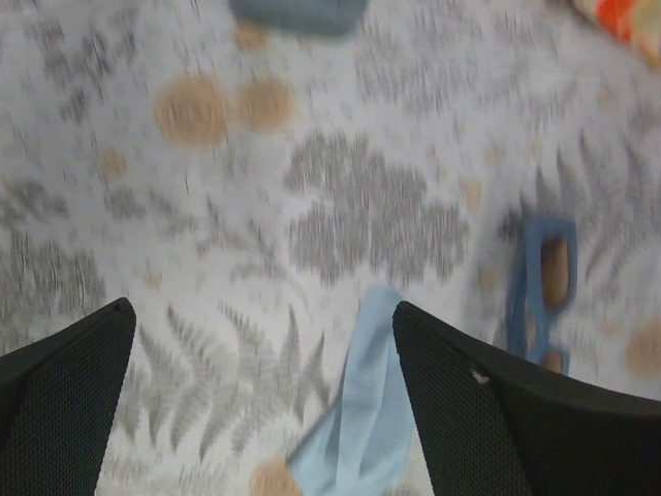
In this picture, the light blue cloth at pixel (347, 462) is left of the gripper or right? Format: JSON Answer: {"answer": "right"}
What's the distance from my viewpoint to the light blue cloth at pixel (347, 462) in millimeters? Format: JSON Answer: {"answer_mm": 275}
